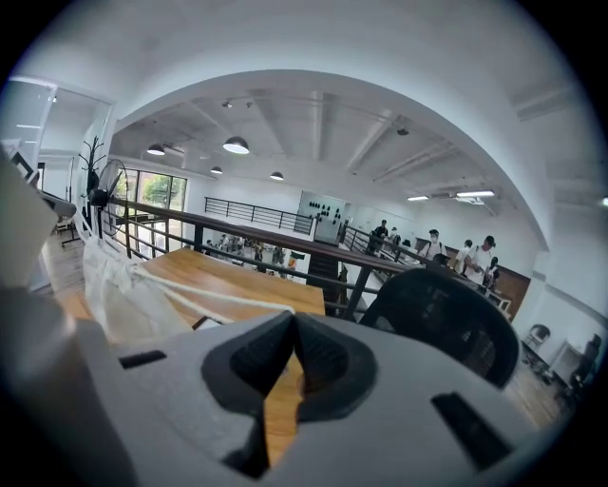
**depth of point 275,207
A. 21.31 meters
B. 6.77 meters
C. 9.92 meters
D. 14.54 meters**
B.

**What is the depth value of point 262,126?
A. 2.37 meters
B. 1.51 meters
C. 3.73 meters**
C.

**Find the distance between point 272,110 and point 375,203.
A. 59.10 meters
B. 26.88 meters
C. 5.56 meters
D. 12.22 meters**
C.

